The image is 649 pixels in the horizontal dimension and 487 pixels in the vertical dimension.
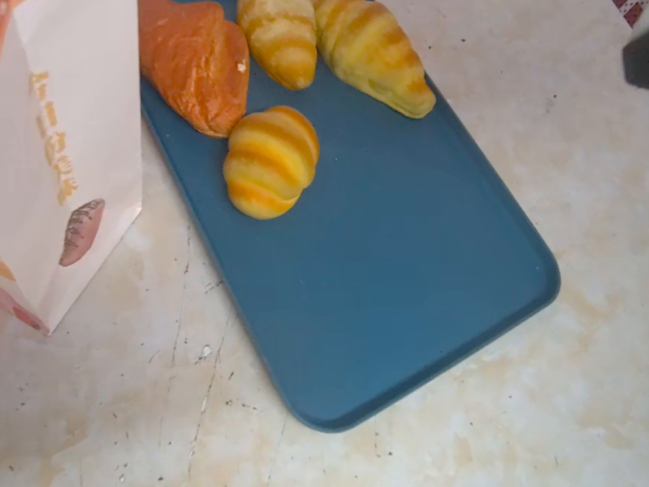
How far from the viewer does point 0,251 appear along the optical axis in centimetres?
19.2

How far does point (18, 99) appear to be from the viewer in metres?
0.166

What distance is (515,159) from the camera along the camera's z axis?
505mm

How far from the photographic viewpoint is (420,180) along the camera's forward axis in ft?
1.468

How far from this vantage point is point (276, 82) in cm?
44.1

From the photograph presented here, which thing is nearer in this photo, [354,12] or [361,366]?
[361,366]

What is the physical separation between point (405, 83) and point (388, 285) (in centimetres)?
17.3

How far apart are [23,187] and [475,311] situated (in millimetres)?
332

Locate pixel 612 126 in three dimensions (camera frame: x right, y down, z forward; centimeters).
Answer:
(30.0, -11.6, 57.6)

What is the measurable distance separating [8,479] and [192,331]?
13.2 cm

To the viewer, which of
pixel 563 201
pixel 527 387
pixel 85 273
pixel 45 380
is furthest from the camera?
pixel 563 201

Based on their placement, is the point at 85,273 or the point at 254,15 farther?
the point at 254,15

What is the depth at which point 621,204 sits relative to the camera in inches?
20.73

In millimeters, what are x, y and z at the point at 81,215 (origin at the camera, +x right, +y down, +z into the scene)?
(-140, -15, 271)

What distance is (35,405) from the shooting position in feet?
0.917

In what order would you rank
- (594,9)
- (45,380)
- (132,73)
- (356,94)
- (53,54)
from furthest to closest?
(594,9) → (356,94) → (45,380) → (132,73) → (53,54)

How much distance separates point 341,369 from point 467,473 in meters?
0.108

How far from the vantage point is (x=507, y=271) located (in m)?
0.438

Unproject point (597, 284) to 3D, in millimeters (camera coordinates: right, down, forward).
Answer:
(234, 34, 471)

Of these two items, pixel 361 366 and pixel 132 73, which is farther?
pixel 361 366

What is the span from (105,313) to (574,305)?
379mm

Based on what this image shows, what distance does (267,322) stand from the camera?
349mm

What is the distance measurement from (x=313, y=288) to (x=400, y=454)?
0.121 m
